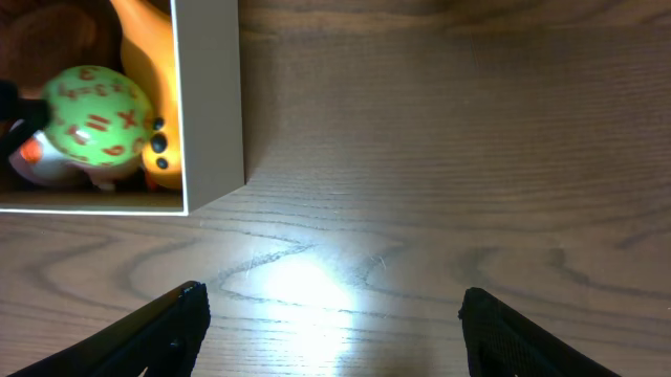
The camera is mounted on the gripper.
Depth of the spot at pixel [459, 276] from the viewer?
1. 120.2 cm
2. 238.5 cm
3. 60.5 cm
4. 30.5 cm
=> 4
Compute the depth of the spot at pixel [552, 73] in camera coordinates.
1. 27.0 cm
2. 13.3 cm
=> 1
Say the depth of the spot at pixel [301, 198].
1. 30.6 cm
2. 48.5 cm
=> 1
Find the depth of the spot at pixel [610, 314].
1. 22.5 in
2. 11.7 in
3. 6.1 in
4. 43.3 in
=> 2
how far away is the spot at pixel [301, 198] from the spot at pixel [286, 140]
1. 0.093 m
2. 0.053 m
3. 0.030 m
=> 2
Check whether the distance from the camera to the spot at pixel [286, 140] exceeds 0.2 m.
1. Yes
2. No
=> 1
